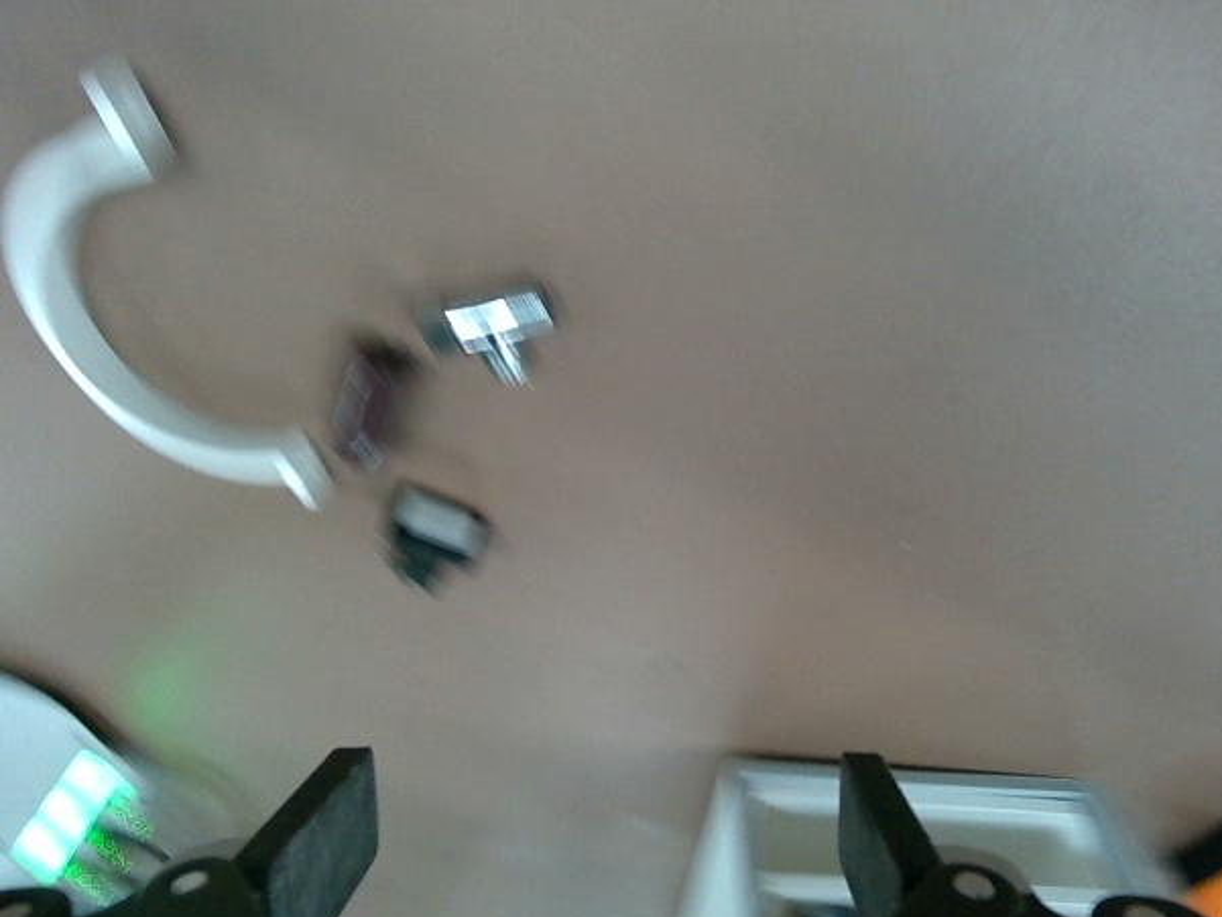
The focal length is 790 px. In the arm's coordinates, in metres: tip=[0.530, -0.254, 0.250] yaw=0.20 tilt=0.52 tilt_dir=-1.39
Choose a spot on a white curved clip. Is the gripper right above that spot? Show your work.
White curved clip: at (110, 153)
Spot straight below the gripper: (638, 317)
Offset right in the picture ≈ -0.216 m
Offset up in the picture ≈ 0.078 m
Picture right, in the arm's axes = (cos(yaw), sin(yaw)) = (cos(0.20), sin(0.20)) = (0.980, 0.199)
Picture up, in the arm's axes = (-sin(yaw), cos(yaw)) = (-0.199, 0.980)
Move = offset right × picture right + offset up × picture up = -0.216 × (0.980, 0.199) + 0.078 × (-0.199, 0.980) = (-0.227, 0.033) m
Goal = tip + move = (0.530, -0.254) + (-0.227, 0.033) = (0.303, -0.221) m
Length of the move = √((-0.227)² + 0.033²) = 0.229 m
Lined up (within 0.02 m)? 0.229 ≥ 0.02, so no
